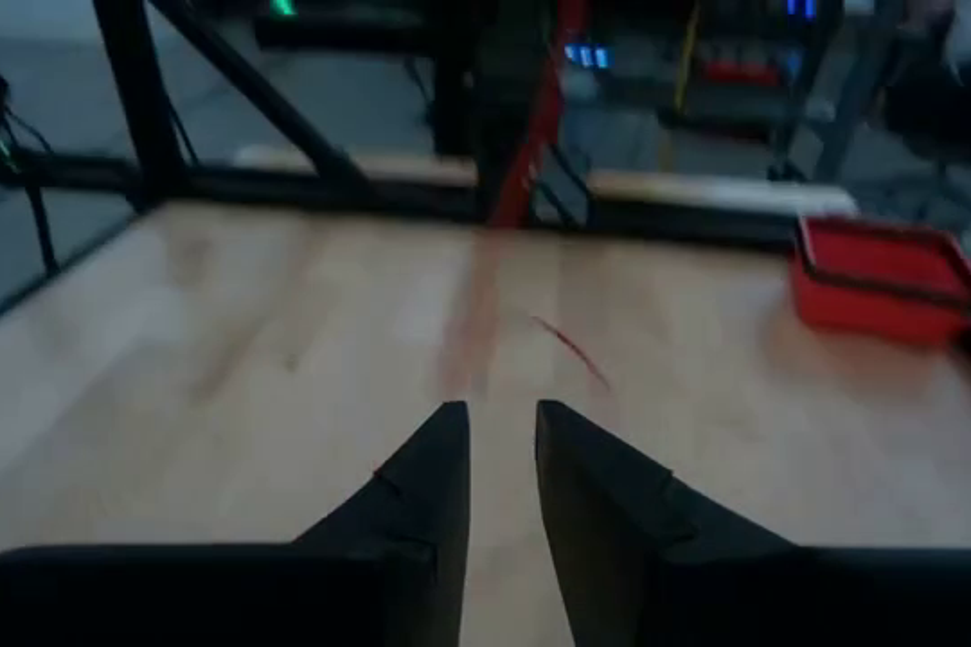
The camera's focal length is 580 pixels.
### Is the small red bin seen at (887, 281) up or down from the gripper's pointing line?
down

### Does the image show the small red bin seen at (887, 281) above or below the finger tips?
above

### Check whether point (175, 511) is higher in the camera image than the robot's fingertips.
no

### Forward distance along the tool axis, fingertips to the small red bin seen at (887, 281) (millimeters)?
around 291 mm

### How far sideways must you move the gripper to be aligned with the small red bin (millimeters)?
right by 294 mm

